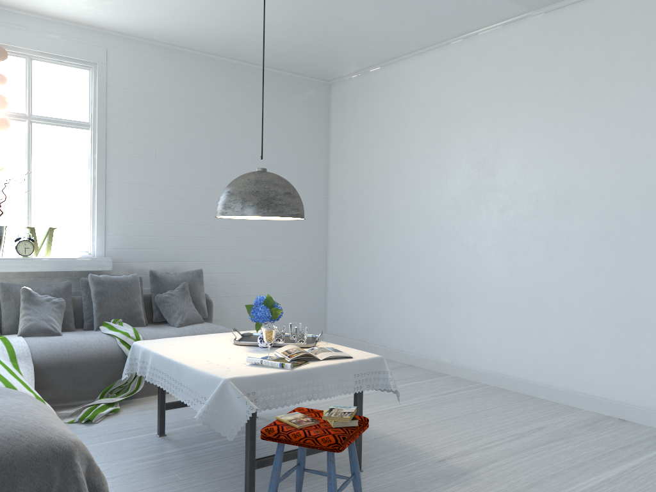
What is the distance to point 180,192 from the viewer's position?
22.1 ft

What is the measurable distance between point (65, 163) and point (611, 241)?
5411 millimetres

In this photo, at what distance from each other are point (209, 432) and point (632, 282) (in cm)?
362

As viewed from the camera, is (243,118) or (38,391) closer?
(38,391)

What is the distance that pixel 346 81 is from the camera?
771 centimetres

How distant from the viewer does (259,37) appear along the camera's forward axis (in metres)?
6.27

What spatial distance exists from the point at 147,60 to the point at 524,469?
18.5ft

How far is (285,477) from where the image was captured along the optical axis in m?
2.82

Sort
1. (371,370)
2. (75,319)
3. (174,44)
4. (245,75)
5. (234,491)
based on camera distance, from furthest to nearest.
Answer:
(245,75)
(174,44)
(75,319)
(371,370)
(234,491)

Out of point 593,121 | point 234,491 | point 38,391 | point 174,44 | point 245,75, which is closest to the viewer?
point 234,491

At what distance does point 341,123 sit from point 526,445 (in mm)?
5047

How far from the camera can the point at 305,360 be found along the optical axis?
3481 millimetres

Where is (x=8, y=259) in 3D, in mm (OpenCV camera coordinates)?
(-3050, 33, 5424)

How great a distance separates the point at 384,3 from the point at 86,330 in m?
4.27

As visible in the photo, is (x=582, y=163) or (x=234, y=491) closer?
(x=234, y=491)

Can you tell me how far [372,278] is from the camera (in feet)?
23.9

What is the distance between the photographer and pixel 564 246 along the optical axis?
17.1ft

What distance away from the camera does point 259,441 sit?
13.3 feet

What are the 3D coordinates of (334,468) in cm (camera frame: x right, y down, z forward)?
(3, 97, 261)

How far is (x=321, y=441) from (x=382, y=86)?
550cm

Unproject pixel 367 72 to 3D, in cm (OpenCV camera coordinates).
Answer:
(51, -239, 737)

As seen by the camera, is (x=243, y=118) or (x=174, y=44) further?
(x=243, y=118)

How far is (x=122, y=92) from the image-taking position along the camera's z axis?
20.6 ft
